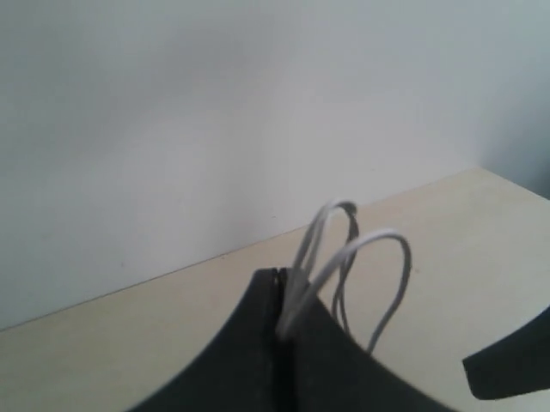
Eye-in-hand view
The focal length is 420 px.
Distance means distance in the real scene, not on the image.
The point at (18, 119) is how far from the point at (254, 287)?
0.450 m
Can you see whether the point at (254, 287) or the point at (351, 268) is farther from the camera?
the point at (351, 268)
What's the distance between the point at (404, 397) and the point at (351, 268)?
0.647 m
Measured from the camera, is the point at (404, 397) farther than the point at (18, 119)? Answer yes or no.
no
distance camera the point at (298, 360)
0.073 m
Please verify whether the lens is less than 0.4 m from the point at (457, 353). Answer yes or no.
no
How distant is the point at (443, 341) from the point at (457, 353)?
0.022 m
